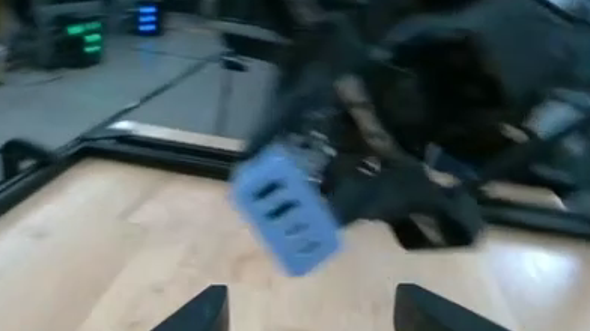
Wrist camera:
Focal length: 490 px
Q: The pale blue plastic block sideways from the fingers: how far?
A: left: 0.6 centimetres
